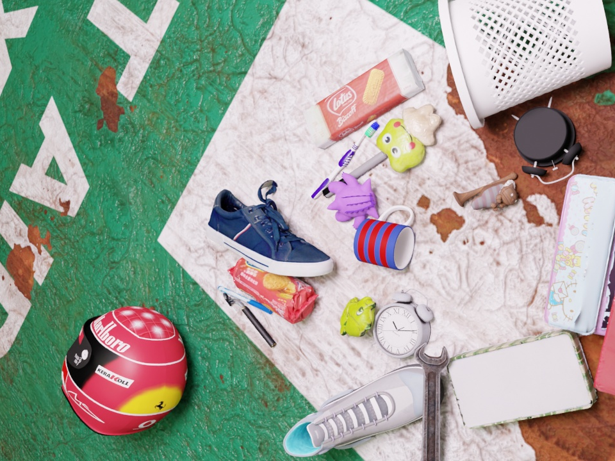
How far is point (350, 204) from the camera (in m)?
0.989
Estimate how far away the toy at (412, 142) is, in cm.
97.8
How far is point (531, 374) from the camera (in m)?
0.856
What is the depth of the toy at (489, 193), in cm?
91.3
